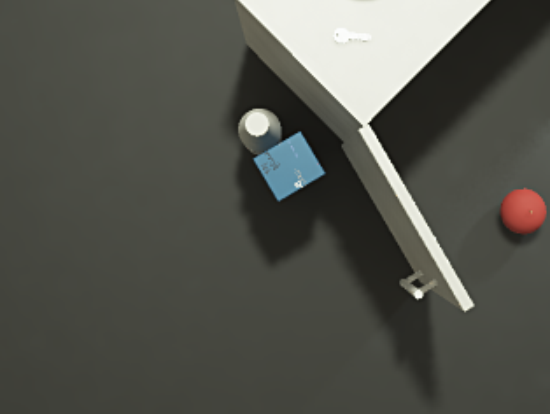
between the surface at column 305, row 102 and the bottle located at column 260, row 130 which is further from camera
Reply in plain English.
The farther one is the surface at column 305, row 102.
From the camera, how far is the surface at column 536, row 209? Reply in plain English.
Around 117.0 cm.
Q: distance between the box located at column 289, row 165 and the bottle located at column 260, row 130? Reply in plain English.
6.4 cm
